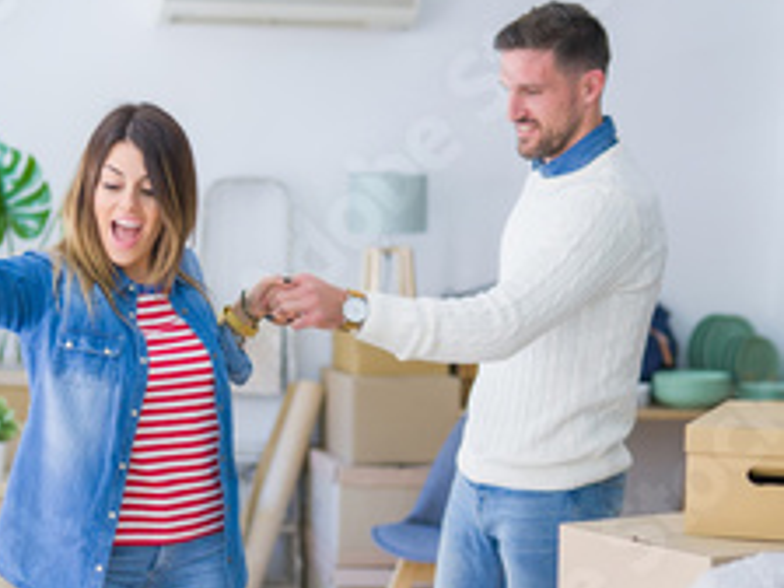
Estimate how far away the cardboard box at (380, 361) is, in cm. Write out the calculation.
Opposite edges: (333, 334), (450, 373)
Physical size ≈ 36.3 cm
Size in the image = √((450 − 333)² + (373 − 334)²) = 123 px
Focal length ≈ 1910 px
Distance = focal length × physical size / size in the image = 1910 × 36.3 / 123 = 563.7 cm
